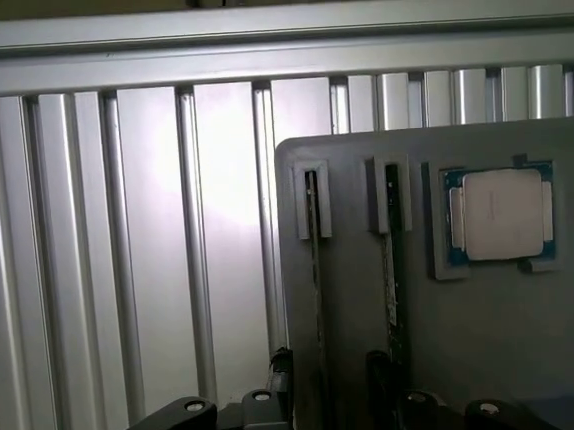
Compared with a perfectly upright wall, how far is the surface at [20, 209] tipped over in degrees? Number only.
90
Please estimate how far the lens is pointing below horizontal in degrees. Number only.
90
